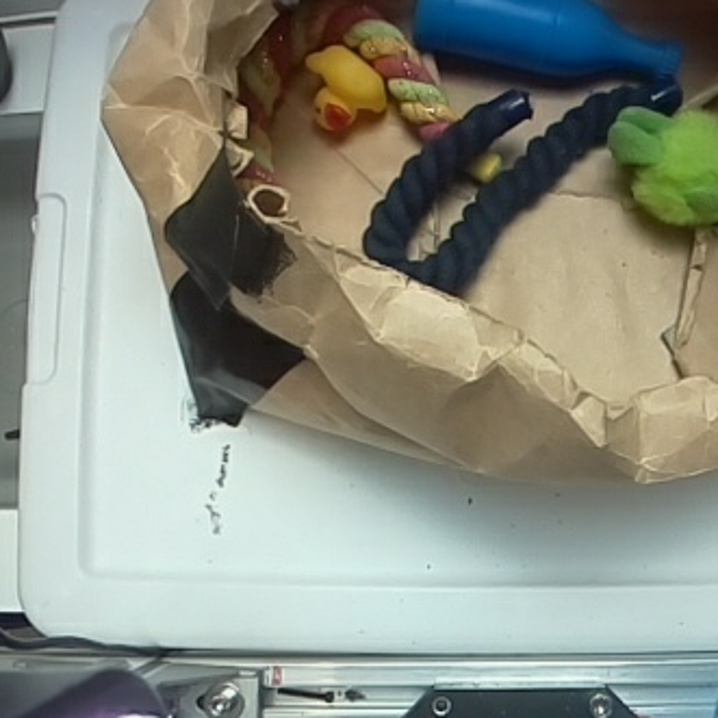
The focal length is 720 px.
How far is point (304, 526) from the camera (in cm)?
28.7
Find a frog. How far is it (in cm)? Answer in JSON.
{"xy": [697, 170], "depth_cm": 27.4}
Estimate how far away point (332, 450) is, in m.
0.29
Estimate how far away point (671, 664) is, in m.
0.29
